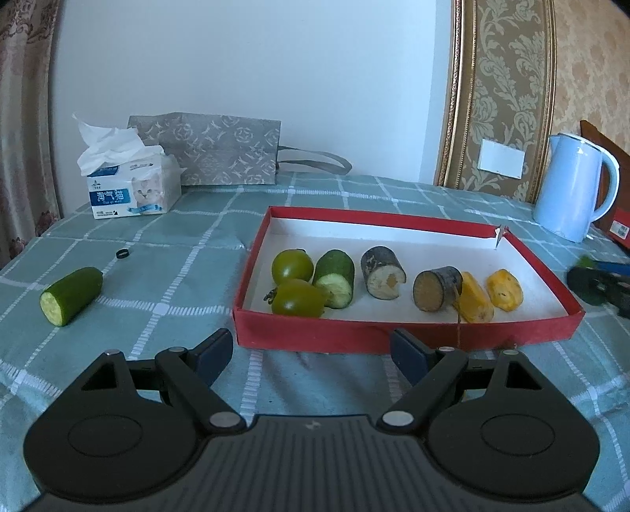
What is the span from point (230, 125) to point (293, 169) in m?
0.224

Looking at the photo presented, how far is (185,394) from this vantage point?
68mm

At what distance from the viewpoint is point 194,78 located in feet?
2.096

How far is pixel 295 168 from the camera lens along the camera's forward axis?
648mm

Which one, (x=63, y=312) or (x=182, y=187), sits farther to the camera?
(x=182, y=187)

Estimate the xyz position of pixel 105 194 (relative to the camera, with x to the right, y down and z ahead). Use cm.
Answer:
(-29.9, -9.8, 34.2)

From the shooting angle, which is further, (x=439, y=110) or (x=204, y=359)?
(x=439, y=110)

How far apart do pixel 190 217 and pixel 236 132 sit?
18.7 cm

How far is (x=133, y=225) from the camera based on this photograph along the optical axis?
341 mm

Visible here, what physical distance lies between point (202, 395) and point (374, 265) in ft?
0.615

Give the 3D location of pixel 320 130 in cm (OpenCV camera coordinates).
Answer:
(2.0, -35.2, 73.3)

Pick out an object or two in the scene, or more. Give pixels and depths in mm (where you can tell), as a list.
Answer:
- light blue kettle (571, 187)
- red box (252, 258): 238 mm
- grey patterned bag (213, 150): 464 mm
- checked green cloth (177, 244): 307 mm
- tissue box (132, 189): 347 mm
- small black ring (123, 254)

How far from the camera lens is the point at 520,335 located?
0.188 meters

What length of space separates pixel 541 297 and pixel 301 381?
0.279m

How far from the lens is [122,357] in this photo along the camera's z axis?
0.082 metres

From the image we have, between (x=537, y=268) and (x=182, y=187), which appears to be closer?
(x=537, y=268)

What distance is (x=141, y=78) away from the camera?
0.614 m

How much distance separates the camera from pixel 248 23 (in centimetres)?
57.2
